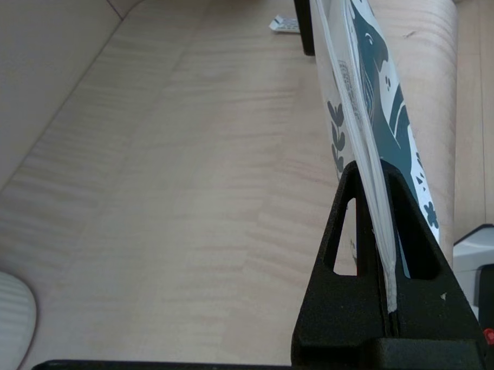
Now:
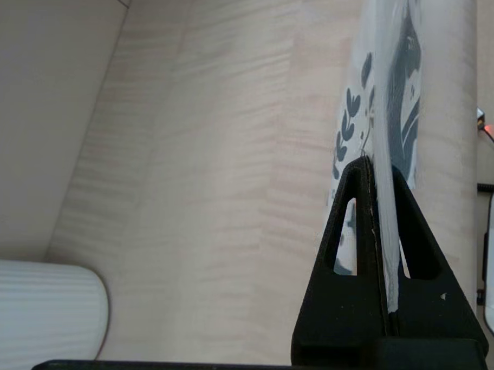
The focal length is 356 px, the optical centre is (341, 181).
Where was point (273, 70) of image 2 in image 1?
[275, 104]
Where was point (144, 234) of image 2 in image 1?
[101, 245]
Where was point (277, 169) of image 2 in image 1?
[270, 195]
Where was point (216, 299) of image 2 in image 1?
[184, 323]
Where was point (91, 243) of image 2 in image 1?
[25, 249]
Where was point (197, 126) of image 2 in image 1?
[186, 142]
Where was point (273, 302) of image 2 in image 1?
[252, 329]
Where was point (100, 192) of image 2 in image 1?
[51, 193]
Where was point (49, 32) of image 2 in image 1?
[36, 20]
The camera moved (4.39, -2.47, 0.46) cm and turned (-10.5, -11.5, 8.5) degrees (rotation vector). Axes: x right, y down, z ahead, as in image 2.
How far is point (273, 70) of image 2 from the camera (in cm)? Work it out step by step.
In image 1: (275, 104)
Lens distortion: small
Without the rotation = (275, 104) rotated by (10.5, 11.5, -8.5) degrees = (330, 40)
Disparity in x = 330 − 273 = 57 px
Pixels from centre = 330 − 341 = -11 px
Depth = (focal length × move right − pixels from centre × move ahead) / disparity = (356 × 4.39 − (-11) × 0.46) / 57 = (1562.84 − (-5.06)) / 57 = 1567.9 / 57 = 27.5 cm
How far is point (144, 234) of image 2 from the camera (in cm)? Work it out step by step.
In image 1: (101, 245)
Lens distortion: small
Without the rotation = (101, 245) rotated by (10.5, 11.5, -8.5) degrees = (203, 202)
Disparity in x = 203 − 144 = 59 px
Pixels from centre = 203 − 341 = -138 px
Depth = (focal length × move right − pixels from centre × move ahead) / disparity = (356 × 4.39 − (-138) × 0.46) / 59 = (1562.84 − (-63.48)) / 59 = 1626.32 / 59 = 27.6 cm
